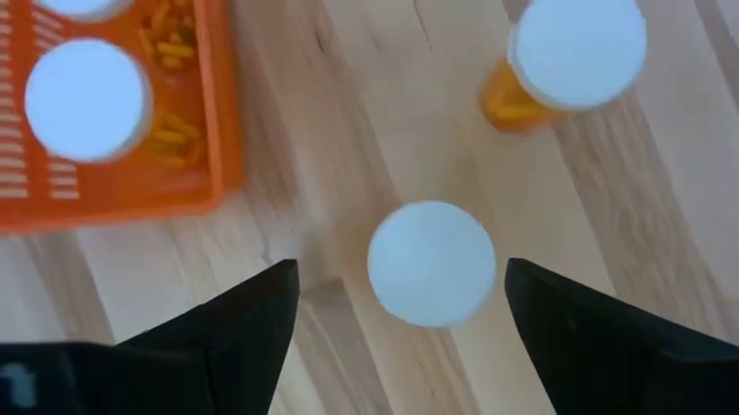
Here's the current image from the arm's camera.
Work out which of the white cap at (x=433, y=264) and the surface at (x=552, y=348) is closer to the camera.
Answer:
The surface at (x=552, y=348) is closer.
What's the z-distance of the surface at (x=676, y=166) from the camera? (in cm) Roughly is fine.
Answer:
19 centimeters or so.
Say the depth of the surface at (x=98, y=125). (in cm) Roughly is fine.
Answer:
13 centimeters or so.
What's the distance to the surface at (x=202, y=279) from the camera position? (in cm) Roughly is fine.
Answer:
Maybe 20 centimeters.
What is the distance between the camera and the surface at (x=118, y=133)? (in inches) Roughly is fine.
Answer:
Looks like 5 inches.
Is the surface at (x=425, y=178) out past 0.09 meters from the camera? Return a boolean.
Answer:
True
